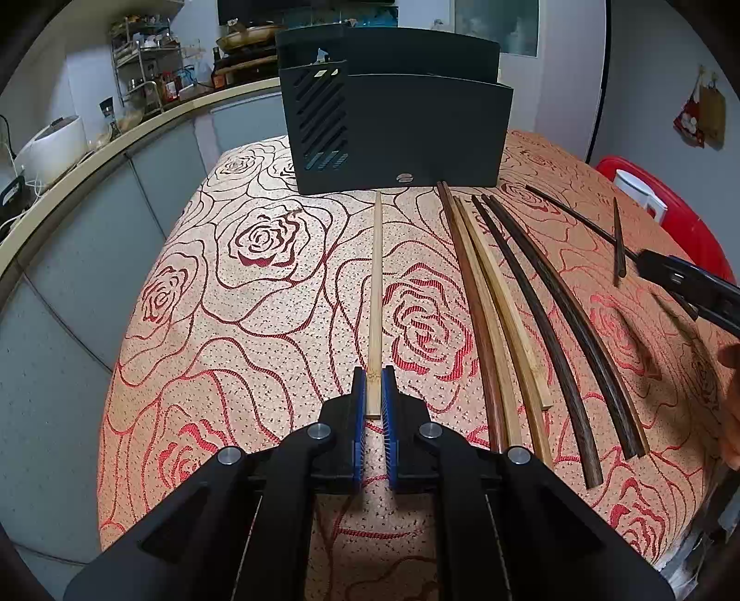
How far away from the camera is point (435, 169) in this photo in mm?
249

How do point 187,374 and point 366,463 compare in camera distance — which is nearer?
point 366,463

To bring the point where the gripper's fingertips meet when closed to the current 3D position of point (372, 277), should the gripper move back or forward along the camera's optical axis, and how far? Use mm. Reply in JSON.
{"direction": "forward", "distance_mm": 47}

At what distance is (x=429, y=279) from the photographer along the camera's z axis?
0.577ft

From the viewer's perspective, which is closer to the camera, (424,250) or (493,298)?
(493,298)

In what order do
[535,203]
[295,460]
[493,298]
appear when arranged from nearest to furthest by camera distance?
[295,460] < [493,298] < [535,203]

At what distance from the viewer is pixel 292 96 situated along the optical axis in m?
0.182

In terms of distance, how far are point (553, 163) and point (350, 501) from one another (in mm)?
498

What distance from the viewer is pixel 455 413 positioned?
0.119 metres

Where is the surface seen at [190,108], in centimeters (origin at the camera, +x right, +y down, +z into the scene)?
(-65.7, -72.9, 70.2)

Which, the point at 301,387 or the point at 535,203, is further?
the point at 535,203

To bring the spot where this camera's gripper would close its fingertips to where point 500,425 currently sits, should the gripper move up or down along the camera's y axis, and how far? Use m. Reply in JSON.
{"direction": "down", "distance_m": 0.019}

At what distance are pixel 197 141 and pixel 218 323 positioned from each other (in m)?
1.101

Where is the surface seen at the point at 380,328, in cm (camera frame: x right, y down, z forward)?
(0.6, 1.2, 15.2)

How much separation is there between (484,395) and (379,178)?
21.5cm

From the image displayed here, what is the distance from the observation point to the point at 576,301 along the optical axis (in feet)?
0.500

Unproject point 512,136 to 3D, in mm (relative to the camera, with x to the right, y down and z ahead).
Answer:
(278, -330, 430)

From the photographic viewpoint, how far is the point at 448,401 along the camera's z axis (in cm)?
12.3

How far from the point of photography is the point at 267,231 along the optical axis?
21.7 centimetres

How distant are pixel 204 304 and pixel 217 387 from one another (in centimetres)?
6.7

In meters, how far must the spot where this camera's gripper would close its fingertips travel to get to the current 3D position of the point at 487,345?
0.064

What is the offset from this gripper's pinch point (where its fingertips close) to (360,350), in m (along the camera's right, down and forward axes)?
(-0.004, -0.013, 0.012)

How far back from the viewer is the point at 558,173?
31.8cm

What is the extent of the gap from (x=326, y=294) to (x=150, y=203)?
0.766 meters

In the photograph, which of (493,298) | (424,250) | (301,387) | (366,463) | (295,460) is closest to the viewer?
(295,460)

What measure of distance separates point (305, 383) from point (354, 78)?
225 millimetres

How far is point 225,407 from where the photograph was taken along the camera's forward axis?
122 mm
